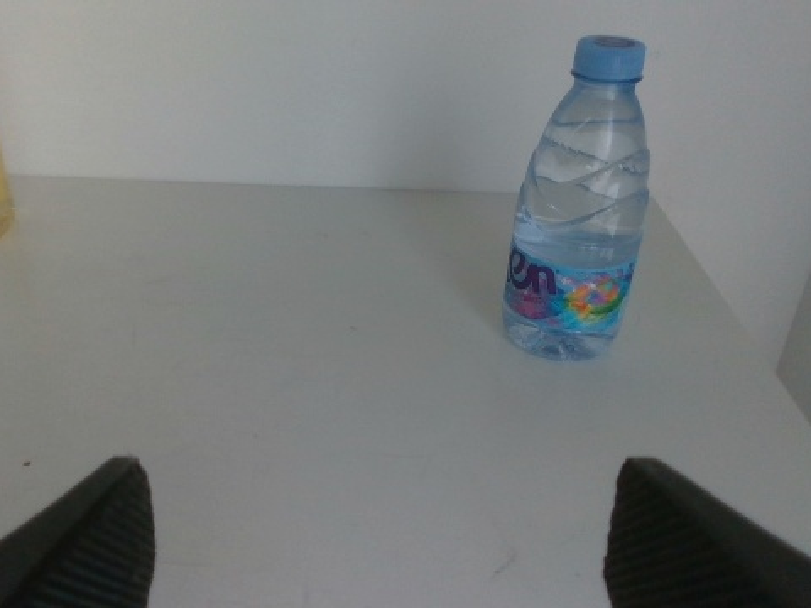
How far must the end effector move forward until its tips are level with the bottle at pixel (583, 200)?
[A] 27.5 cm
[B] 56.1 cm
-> A
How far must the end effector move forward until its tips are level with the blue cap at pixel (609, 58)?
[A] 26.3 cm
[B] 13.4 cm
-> A
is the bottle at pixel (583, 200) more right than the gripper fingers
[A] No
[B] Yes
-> B
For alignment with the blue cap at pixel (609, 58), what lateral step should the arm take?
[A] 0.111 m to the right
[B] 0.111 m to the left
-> A
